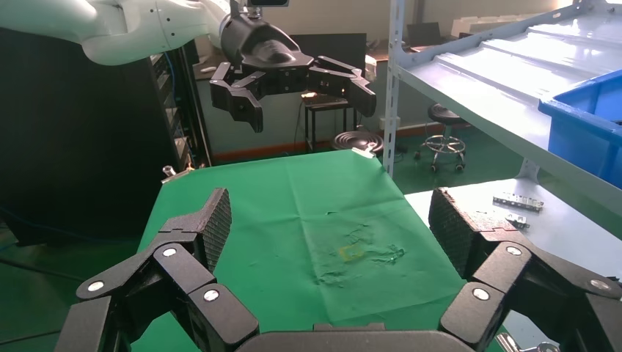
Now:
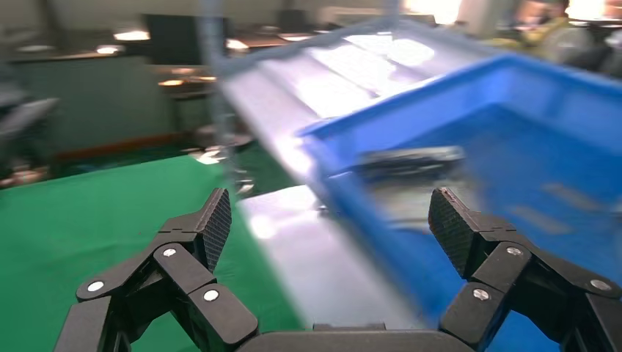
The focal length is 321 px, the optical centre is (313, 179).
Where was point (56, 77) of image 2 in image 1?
hidden
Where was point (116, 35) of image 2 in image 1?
hidden
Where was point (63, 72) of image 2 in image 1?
hidden
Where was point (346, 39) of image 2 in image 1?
[533, 28]
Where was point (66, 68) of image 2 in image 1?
hidden
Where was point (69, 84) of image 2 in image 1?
hidden
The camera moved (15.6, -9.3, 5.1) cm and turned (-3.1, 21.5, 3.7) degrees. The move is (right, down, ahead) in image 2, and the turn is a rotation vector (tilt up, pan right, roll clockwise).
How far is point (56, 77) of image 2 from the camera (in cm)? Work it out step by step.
In image 1: hidden, so can't triangulate
Estimated depth ≈ 195.8 cm
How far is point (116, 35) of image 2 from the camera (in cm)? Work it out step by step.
In image 1: hidden, so can't triangulate
Estimated depth ≈ 215.4 cm
